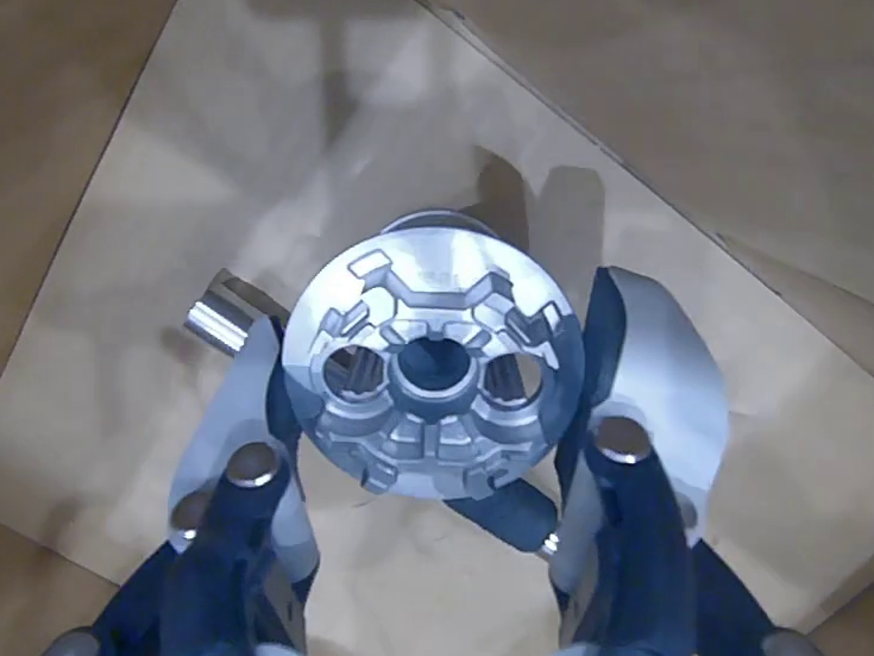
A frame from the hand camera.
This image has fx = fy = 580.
Which of the round silver metal wheel at (423, 323) or the small metal cylinder at (220, 313) could a straight wire from the camera reach using the shorter length? -> The round silver metal wheel.
If image x increased to the left instead, would the x of the small metal cylinder at (220, 313) minus the x of the round silver metal wheel at (423, 323) be positive or negative? -> Positive.
Suppose a pointer is wrongly resting on the round silver metal wheel at (423, 323) instead of the small metal cylinder at (220, 313). To fix it, should it slide left or right in the picture? -> Left.
In a camera frame with z pointing forward, is the z-offset from the round silver metal wheel at (423, 323) to the small metal cylinder at (220, 313) positive or negative? -> Positive.
